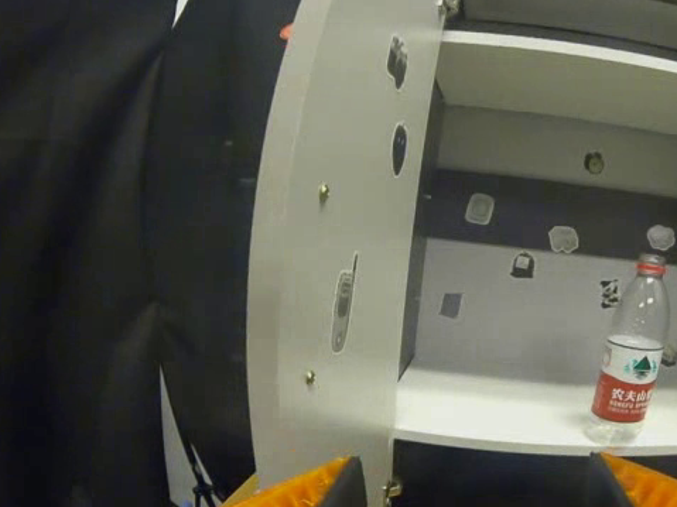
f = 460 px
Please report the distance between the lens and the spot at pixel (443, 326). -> 68.4 centimetres
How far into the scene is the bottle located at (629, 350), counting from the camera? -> 35.2 centimetres
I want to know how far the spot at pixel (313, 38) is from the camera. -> 16.9 centimetres
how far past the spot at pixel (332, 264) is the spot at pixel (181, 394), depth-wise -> 84.2 centimetres
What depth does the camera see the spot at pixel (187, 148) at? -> 100.8 centimetres
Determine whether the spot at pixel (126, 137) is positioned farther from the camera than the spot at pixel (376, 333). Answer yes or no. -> yes
